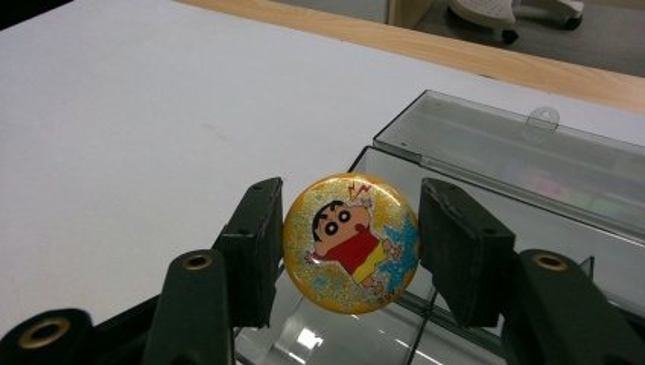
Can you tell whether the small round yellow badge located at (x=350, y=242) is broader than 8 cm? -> No.
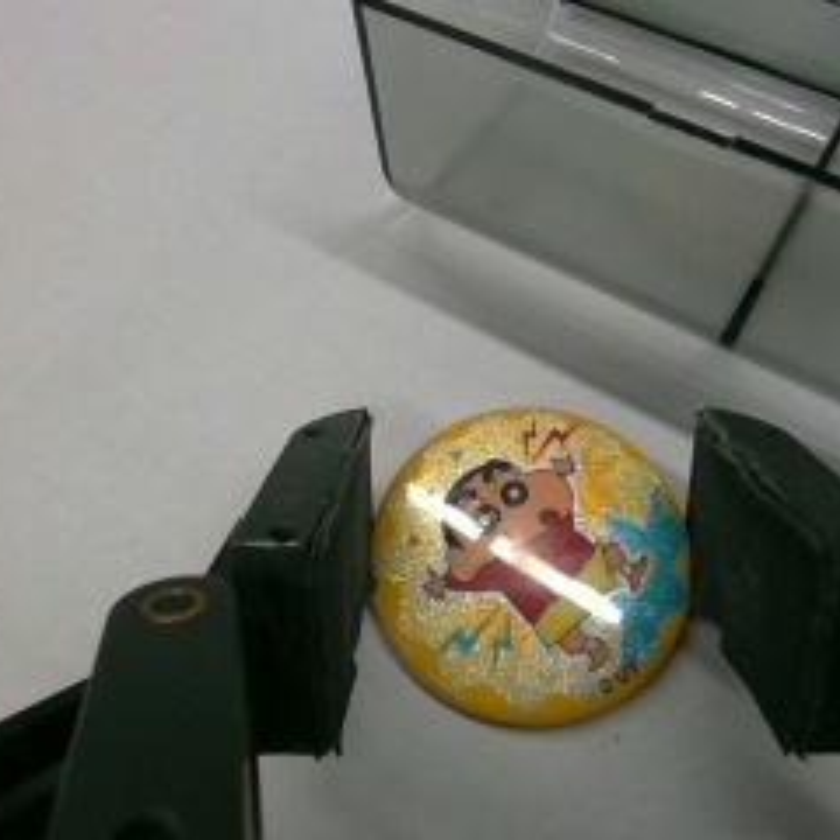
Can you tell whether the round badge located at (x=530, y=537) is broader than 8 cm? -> No.
